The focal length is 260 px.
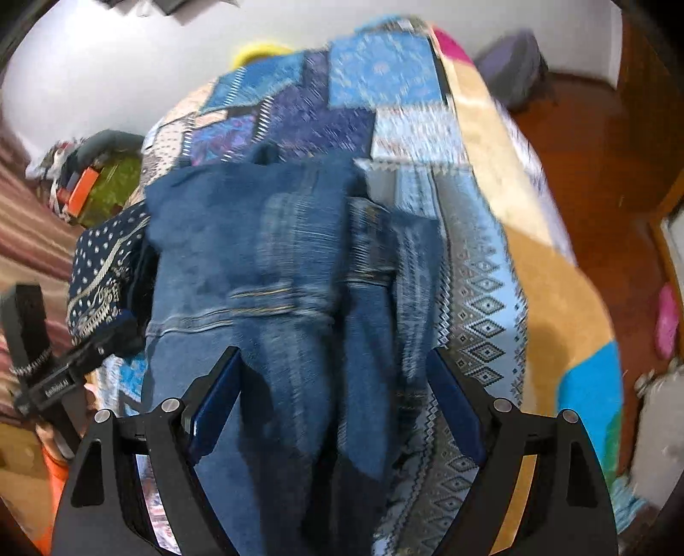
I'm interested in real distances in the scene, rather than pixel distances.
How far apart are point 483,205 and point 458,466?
20.9 cm

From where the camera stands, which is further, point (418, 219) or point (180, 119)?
point (180, 119)

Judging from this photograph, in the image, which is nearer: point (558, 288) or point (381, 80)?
point (558, 288)

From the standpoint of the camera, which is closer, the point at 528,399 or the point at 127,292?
the point at 528,399

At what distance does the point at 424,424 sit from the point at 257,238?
5.00 inches

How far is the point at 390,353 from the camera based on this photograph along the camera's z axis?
114 millimetres

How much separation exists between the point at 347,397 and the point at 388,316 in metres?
0.04

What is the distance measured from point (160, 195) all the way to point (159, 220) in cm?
2.1

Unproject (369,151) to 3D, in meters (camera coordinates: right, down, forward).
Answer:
(0.044, -0.165, 0.301)

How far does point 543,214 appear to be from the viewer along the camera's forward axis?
0.25 metres

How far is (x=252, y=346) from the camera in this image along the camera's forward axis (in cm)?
10.8

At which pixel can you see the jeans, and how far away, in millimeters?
[265,274], 112 millimeters

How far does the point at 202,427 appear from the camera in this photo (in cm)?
6.6

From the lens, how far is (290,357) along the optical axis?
103 millimetres

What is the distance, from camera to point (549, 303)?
13.5 cm

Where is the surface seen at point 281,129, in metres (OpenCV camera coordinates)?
(-0.086, -0.252, 0.374)

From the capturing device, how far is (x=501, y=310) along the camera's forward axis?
13.6 cm

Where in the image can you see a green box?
(107,184)

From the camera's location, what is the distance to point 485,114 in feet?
1.00
